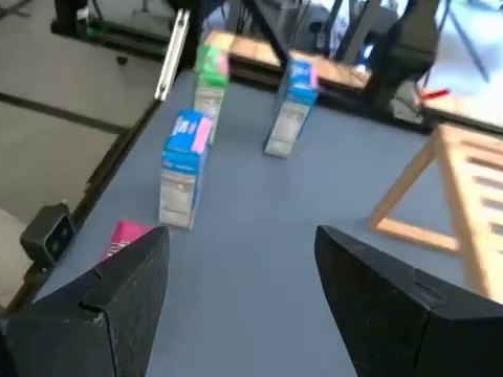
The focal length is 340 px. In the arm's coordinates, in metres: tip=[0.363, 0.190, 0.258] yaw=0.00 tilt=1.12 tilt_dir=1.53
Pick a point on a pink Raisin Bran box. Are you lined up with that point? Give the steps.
Pink Raisin Bran box: pixel (130, 229)
Going straight down, the gripper lands: below the image
Gap right in the image ≈ -0.066 m
Gap up in the image ≈ 0.102 m
Image right, in the arm's axes = (cos(yaw), sin(yaw)) = (cos(0.00), sin(0.00)) = (1.000, 0.000)
Image up, in the arm's axes = (-sin(yaw), cos(yaw)) = (0.000, 1.000)
Move = gap right × image right + gap up × image up = -0.066 × (1.000, 0.000) + 0.102 × (0.000, 1.000) = (-0.066, 0.102) m
Target = tip + move = (0.363, 0.190) + (-0.066, 0.102) = (0.297, 0.292) m
Length of the move = √((-0.066)² + 0.102²) = 0.121 m
Lined up (within 0.02 m)? 0.121 ≥ 0.02, so no
